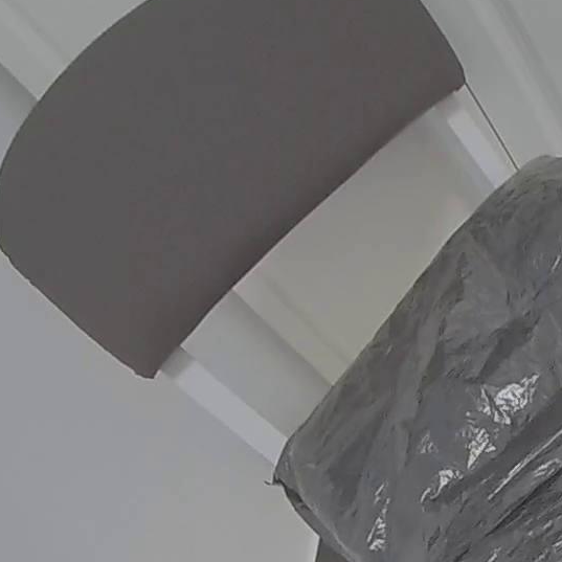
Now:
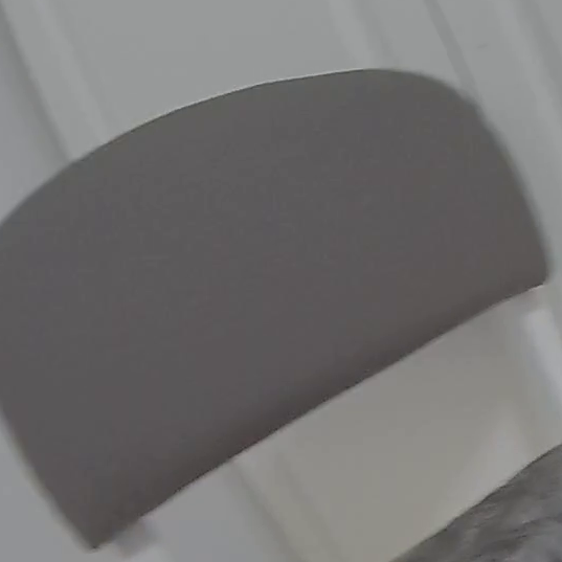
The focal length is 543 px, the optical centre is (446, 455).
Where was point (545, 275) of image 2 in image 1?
[461, 81]
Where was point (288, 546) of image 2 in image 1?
[292, 353]
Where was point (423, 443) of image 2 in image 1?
[386, 239]
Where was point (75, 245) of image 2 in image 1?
[72, 158]
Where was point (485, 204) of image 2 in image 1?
[391, 32]
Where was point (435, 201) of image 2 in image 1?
[347, 41]
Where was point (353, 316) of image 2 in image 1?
[299, 153]
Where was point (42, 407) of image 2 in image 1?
[85, 284]
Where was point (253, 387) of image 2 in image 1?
[236, 227]
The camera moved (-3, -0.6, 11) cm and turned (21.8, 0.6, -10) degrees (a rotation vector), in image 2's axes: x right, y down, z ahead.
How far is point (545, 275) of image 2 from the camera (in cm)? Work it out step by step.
Match in image 1: (461, 81)
Lens distortion: too large to triangulate
Depth by eye ≈ 42.1 cm
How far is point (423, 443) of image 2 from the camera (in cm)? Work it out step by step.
Match in image 1: (386, 239)
Lens distortion: too large to triangulate
Depth by eye ≈ 56.9 cm
